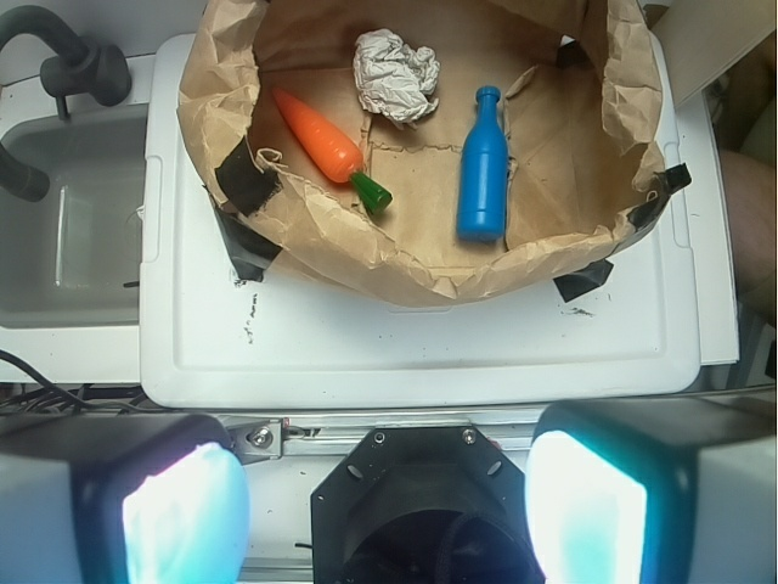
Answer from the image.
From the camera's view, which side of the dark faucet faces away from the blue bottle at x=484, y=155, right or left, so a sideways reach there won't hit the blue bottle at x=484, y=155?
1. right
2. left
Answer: 2.
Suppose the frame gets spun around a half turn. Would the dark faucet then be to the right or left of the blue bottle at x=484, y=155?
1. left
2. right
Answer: 2.
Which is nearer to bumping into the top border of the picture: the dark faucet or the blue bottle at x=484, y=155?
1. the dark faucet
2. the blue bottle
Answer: 1.
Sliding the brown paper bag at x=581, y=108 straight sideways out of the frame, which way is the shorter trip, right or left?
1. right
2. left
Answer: 1.
